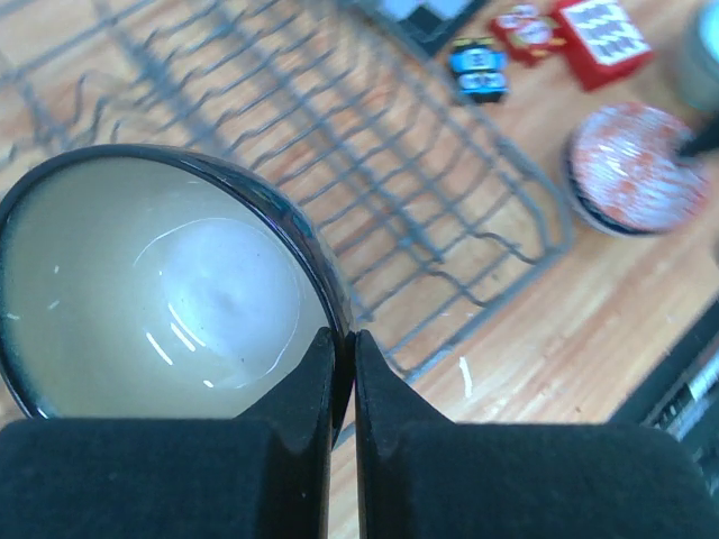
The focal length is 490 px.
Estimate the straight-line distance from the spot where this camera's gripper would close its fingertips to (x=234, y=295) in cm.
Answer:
5.0

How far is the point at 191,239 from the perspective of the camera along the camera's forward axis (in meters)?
0.17

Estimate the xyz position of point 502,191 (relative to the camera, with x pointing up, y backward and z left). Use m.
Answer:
(0.076, -0.476, -0.139)

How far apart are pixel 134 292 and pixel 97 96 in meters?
0.38

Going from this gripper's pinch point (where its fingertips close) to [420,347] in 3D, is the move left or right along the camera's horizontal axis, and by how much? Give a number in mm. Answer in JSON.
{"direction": "right", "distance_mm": 58}

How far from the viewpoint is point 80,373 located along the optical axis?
6.81 inches

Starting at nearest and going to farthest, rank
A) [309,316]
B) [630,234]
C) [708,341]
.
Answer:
1. [309,316]
2. [630,234]
3. [708,341]

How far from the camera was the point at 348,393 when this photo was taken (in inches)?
3.78

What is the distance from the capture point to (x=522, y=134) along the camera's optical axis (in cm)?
49.6

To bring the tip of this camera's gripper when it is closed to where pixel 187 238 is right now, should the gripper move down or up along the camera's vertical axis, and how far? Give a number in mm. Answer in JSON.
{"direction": "up", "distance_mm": 31}

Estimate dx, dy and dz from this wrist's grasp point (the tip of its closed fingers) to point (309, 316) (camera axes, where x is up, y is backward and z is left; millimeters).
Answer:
(4, -13, 12)

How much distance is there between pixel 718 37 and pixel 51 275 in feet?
1.93

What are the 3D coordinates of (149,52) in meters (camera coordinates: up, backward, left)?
(0.218, -0.479, 0.211)

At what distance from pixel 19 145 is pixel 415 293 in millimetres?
392

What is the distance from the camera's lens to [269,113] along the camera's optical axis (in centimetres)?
47.3

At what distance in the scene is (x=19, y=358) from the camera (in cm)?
16.2

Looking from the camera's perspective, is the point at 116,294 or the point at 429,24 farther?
the point at 429,24

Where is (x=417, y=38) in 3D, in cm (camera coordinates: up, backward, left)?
(23.3, -49.2, -5.8)

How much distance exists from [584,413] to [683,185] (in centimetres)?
21.6

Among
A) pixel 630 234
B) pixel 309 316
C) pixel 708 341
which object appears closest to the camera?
pixel 309 316

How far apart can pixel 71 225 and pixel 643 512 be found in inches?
6.66

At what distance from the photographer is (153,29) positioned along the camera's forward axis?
48.7cm

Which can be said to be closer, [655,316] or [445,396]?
[445,396]

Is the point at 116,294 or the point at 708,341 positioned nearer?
the point at 116,294

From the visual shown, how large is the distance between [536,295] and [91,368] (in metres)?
0.38

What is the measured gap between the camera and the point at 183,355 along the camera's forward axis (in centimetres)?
18.3

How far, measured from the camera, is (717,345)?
0.45 metres
